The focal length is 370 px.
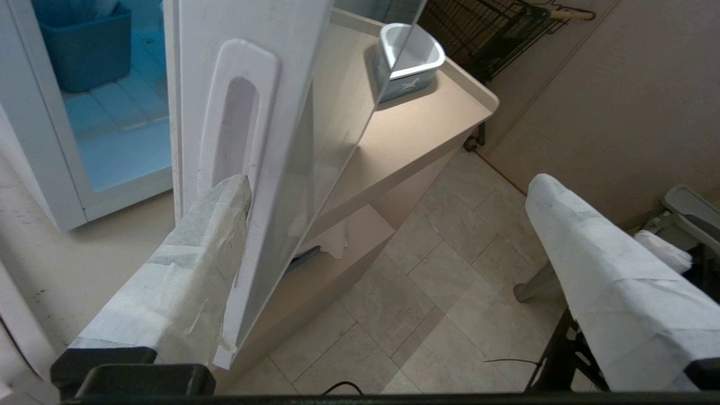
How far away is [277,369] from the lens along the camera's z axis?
1.180m

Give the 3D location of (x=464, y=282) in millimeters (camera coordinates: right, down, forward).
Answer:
(477, 345, 1696)

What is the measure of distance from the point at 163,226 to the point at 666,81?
1966 millimetres

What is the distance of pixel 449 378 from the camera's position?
140.6cm

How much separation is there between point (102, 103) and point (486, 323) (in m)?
1.598

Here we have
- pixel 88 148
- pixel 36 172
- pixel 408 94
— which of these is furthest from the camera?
pixel 408 94

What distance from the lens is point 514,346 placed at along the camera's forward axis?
5.272 feet

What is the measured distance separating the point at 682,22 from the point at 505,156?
93.6 cm

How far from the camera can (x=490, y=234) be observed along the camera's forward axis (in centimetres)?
193.7

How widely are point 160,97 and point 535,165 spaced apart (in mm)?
2052

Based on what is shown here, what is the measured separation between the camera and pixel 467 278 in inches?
67.68

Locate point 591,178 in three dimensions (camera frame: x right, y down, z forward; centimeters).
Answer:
(120.4, -15.6, 191.6)

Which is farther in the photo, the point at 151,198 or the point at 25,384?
the point at 151,198

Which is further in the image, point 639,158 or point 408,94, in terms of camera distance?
point 639,158

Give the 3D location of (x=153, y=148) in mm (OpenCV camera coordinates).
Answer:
(-229, -66, 401)

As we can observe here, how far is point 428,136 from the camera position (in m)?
0.690

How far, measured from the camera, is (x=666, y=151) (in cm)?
165.4

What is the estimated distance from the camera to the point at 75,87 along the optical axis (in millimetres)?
394

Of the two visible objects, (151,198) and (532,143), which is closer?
(151,198)

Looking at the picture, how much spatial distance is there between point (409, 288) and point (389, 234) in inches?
18.96

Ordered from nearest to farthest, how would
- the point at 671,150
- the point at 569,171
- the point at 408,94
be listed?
the point at 408,94, the point at 671,150, the point at 569,171

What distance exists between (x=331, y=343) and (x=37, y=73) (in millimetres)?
1219

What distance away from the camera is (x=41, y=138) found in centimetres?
26.8
